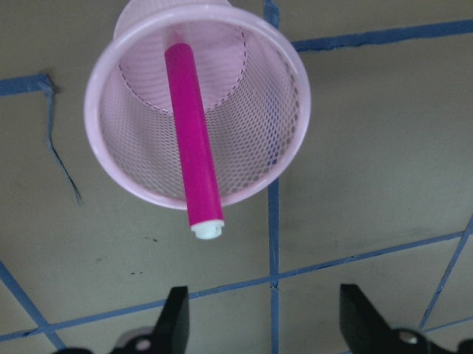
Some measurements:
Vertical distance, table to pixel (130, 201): 0 inches
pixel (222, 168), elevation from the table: 3 inches
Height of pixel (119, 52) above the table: 4 inches
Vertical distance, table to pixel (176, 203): 4 inches
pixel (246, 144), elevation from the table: 3 inches
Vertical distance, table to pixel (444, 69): 0 inches
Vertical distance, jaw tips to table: 5 inches
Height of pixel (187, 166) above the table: 4 inches
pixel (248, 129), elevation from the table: 2 inches
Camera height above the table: 9 inches
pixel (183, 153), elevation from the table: 4 inches
